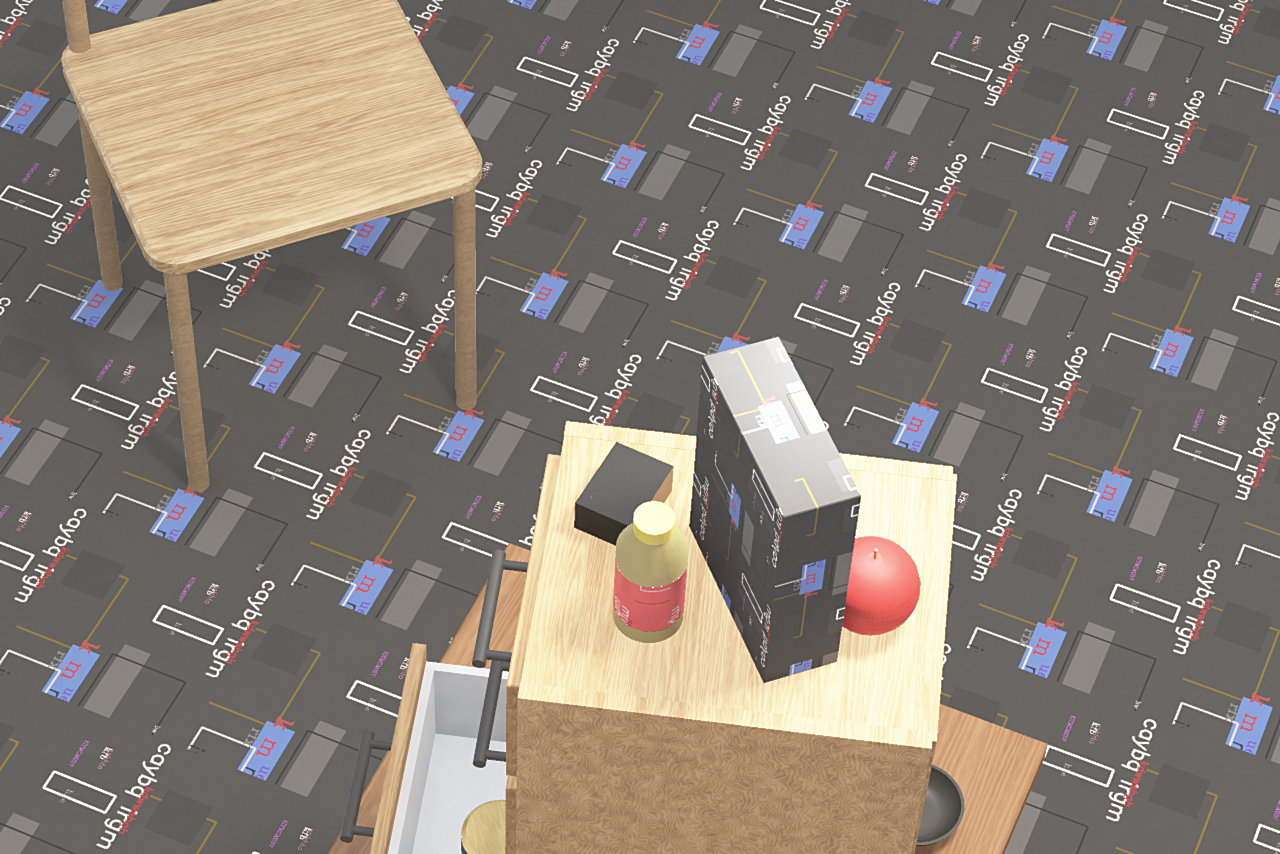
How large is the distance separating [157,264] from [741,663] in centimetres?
167.8

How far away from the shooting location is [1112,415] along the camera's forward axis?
437.0 centimetres

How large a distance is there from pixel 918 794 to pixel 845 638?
0.129 metres

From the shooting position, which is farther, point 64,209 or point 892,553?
point 64,209

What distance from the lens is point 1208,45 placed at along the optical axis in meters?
4.834

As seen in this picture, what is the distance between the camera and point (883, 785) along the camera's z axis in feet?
7.846

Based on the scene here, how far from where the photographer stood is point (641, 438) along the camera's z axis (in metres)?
2.520

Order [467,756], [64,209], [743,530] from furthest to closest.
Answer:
[64,209], [467,756], [743,530]

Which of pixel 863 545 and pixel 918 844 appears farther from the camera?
pixel 918 844

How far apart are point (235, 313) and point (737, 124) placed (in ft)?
2.642

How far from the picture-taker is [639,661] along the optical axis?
2.386m

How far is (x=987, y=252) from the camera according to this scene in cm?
455.1

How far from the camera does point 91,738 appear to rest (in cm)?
398.0

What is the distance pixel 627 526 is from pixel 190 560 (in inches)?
74.46

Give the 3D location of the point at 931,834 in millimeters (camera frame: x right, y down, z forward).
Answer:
(271, 379, 2974)

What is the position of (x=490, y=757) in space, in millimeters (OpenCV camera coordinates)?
(-121, 268, 2585)

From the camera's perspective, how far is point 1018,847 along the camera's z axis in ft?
12.893
